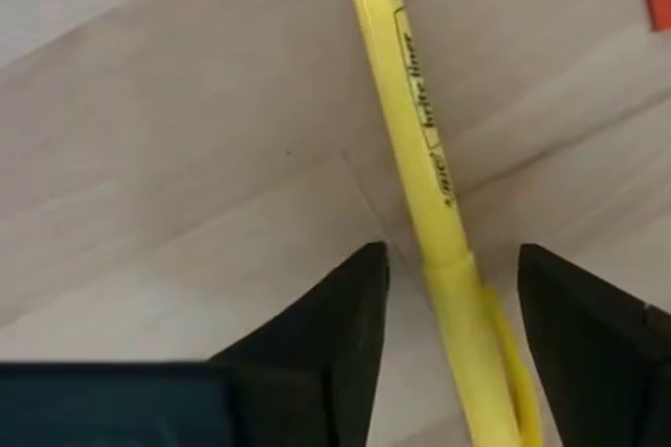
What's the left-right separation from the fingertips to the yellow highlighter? 0.8 cm to the right.
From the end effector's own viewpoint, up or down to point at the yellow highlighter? Down.
